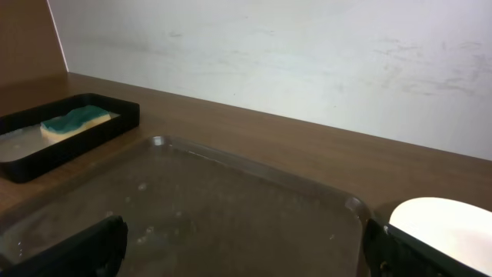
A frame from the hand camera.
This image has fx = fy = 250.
Exercise: find the lateral displacement from the fingertips to the narrow black tray at (21, 169).
Options: right by 331 millimeters | left by 331 millimeters

left by 331 millimeters

remaining fingertip advance to the narrow black tray at (21, 169)?
Options: 426 millimeters | 238 millimeters | 74 millimeters | 133 millimeters

238 millimeters

